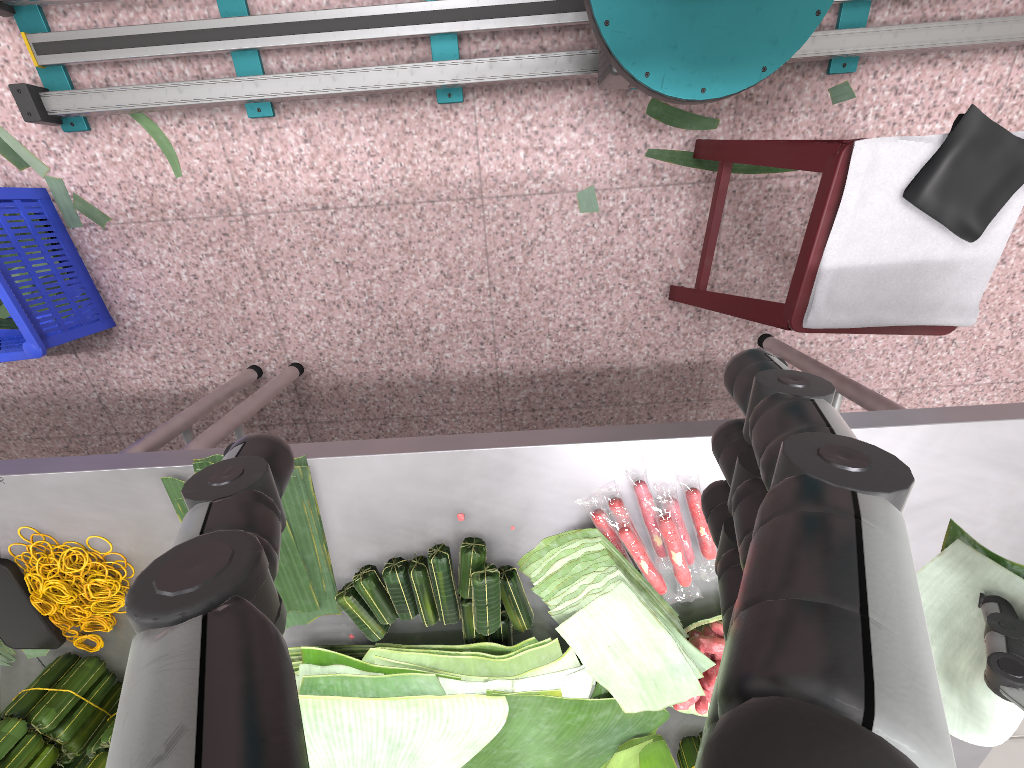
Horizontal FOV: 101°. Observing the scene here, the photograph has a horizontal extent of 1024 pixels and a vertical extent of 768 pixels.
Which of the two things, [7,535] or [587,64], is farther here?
[587,64]

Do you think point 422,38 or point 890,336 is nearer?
point 422,38

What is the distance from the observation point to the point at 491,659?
531 millimetres

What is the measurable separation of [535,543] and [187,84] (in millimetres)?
1189

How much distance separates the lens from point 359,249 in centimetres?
109.4

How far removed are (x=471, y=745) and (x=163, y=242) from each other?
1.317 meters

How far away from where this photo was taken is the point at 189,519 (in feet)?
0.315

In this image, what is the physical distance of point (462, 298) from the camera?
114.6 cm

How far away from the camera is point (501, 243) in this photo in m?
1.088

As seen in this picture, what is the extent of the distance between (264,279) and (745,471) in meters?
1.282

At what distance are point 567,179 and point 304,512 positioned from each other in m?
0.923

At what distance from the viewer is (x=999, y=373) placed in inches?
48.75

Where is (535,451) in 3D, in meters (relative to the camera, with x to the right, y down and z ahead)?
(0.026, 0.074, 0.462)

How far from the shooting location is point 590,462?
1.534 ft

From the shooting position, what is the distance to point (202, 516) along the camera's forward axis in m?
0.095

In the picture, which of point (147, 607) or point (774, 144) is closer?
point (147, 607)

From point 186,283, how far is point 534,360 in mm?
962

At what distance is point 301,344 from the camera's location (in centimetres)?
119.9

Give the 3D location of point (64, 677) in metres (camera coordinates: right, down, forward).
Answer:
(-0.605, 0.397, 0.571)

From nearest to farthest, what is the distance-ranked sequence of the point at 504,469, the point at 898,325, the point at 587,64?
the point at 504,469 < the point at 898,325 < the point at 587,64

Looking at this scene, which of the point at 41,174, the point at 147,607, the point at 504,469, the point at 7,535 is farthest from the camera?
the point at 41,174

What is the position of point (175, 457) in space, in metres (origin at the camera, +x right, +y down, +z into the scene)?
(-0.387, 0.084, 0.485)

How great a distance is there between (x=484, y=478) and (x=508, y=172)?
0.825 m
